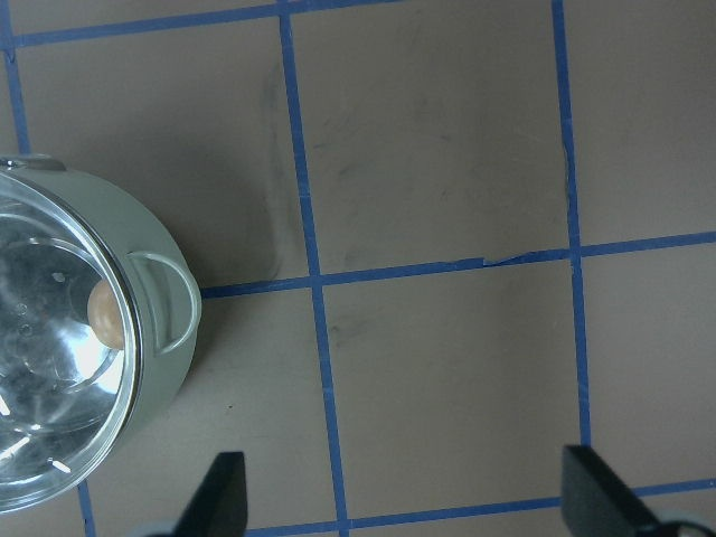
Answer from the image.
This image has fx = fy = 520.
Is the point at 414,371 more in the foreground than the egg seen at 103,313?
No
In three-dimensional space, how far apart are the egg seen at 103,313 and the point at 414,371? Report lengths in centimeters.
26.7 cm
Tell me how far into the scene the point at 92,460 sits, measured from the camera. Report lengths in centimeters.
35.4 cm
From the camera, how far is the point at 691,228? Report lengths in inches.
18.4 in
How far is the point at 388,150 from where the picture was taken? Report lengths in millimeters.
458 mm
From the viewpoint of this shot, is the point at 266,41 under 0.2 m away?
No
